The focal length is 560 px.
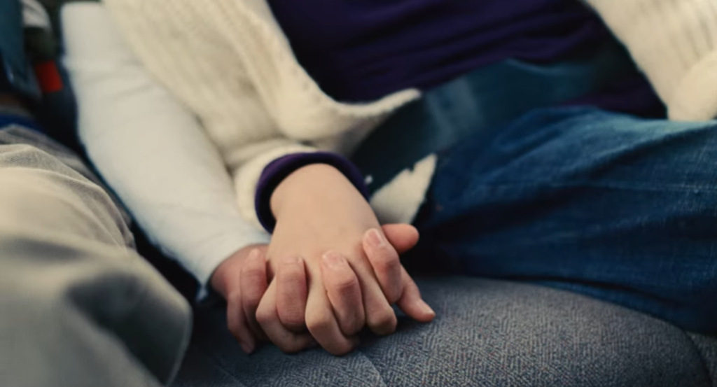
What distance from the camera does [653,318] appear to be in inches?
17.1

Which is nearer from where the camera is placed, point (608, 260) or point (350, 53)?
point (608, 260)

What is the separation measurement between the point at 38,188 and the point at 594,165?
1.33ft

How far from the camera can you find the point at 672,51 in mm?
531

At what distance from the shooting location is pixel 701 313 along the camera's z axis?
1.37 feet

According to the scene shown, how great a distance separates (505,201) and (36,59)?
20.1 inches

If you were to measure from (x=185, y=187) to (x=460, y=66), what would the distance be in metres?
0.31

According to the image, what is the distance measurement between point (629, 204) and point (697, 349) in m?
0.12

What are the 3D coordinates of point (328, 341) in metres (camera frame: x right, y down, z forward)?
(-0.02, 0.09, 0.35)

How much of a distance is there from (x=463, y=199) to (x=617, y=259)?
0.14 meters

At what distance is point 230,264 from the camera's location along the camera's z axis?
18.7 inches

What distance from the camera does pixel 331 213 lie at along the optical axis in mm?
408

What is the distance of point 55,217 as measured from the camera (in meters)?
0.22

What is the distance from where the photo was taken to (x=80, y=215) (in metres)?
0.24

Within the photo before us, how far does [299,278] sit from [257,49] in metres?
0.27

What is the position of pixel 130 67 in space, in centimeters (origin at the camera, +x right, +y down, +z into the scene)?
(-24, -13, 60)

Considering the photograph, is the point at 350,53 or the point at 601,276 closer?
the point at 601,276

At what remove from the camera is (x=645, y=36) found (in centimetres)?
55

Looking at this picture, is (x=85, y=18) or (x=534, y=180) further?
(x=85, y=18)

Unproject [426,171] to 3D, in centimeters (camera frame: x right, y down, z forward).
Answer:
(7, -2, 56)

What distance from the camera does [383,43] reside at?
583 millimetres
